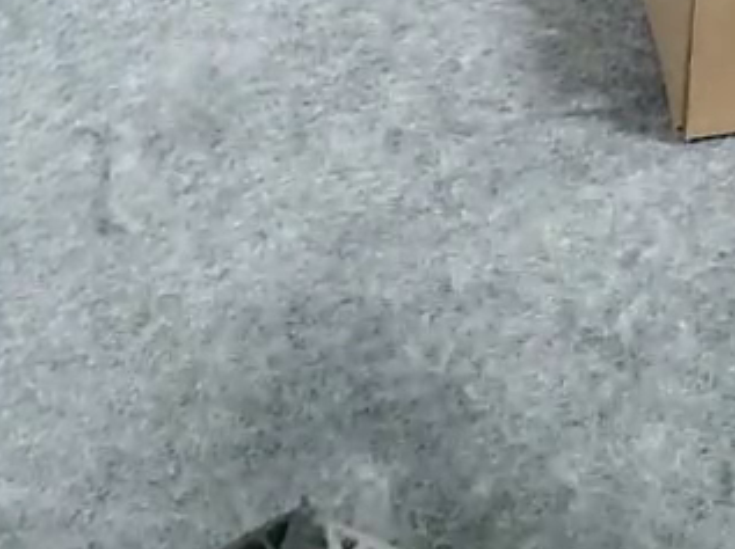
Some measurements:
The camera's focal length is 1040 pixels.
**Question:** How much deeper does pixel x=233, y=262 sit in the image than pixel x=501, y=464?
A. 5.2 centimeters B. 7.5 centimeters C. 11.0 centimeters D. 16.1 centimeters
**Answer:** A

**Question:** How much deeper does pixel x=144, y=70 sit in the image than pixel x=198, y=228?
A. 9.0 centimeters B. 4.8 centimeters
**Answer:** B

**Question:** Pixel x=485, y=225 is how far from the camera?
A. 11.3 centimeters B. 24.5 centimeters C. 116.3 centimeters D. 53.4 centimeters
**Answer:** B

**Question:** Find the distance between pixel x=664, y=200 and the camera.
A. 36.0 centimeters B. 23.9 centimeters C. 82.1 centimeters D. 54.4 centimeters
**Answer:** B

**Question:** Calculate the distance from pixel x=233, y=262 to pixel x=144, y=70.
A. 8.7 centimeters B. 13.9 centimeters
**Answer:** A

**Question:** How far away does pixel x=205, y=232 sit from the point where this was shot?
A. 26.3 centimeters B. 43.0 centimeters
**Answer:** A

